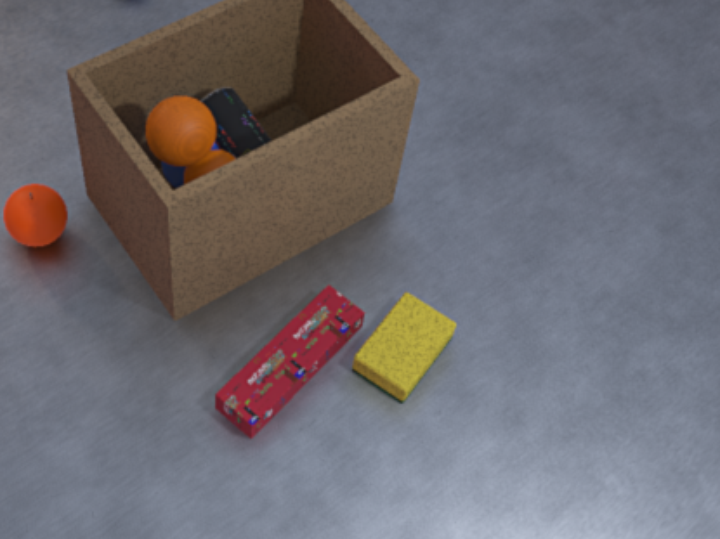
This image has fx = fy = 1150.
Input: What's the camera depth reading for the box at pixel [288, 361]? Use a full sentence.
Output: The box at pixel [288, 361] appears at a camera distance of 121 cm.
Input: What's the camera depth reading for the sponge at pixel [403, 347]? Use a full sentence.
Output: The sponge at pixel [403, 347] appears at a camera distance of 123 cm.
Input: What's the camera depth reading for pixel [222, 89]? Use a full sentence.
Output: Pixel [222, 89] appears at a camera distance of 126 cm.
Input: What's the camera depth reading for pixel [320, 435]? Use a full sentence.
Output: Pixel [320, 435] appears at a camera distance of 120 cm.
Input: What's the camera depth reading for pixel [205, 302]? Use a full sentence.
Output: Pixel [205, 302] appears at a camera distance of 127 cm.
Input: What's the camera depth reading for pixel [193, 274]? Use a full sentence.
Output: Pixel [193, 274] appears at a camera distance of 120 cm.
